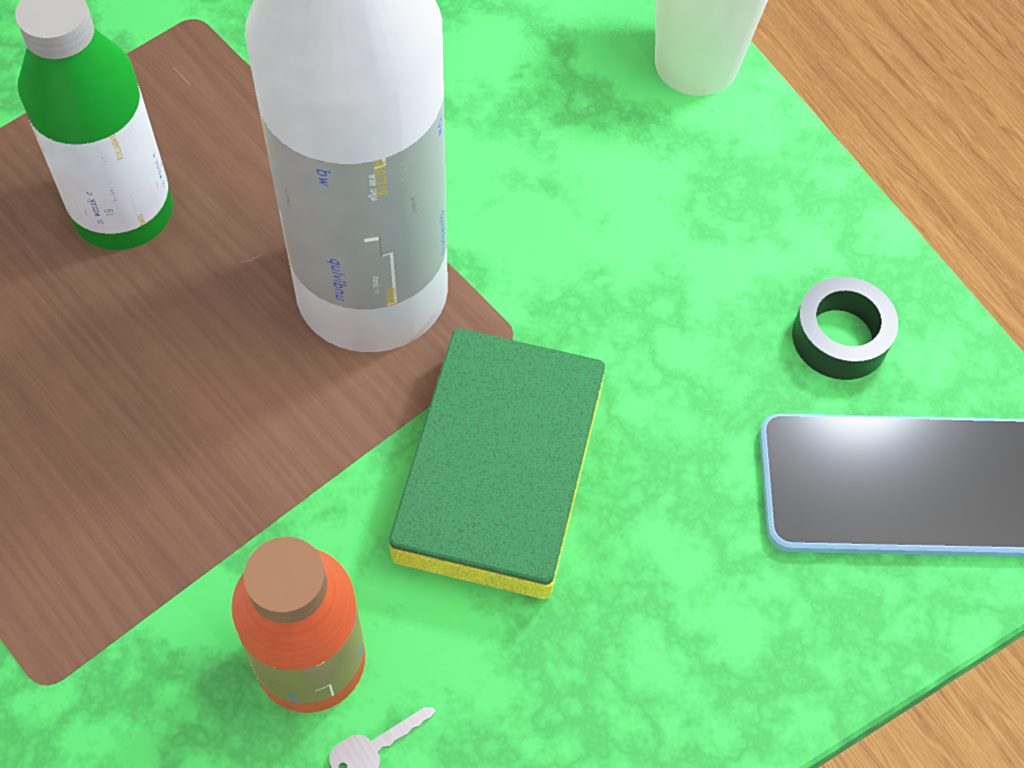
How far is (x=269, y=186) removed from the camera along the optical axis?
74.5 cm

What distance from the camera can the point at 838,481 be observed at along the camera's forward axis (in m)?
0.664

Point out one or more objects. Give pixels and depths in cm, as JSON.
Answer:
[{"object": "sponge", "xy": [498, 463], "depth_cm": 64.5}]

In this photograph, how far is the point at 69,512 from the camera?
654 mm

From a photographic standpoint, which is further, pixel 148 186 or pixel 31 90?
pixel 148 186

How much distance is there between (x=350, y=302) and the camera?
2.162 feet

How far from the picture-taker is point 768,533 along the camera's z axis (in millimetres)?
656

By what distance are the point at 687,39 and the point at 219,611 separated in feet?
1.218

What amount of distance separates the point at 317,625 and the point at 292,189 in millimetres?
182

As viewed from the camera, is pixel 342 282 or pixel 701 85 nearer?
pixel 342 282

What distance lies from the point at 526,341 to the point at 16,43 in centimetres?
33.5

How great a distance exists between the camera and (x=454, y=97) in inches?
30.59

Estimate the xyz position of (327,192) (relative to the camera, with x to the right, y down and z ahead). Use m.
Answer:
(-0.075, -0.078, 0.585)

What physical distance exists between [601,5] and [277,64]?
325mm

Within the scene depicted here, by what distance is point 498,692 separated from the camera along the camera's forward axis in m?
0.620

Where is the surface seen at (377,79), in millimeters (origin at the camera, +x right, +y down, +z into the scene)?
(-50, -113, 533)

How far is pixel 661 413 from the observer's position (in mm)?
688

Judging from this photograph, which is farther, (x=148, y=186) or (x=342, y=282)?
(x=148, y=186)
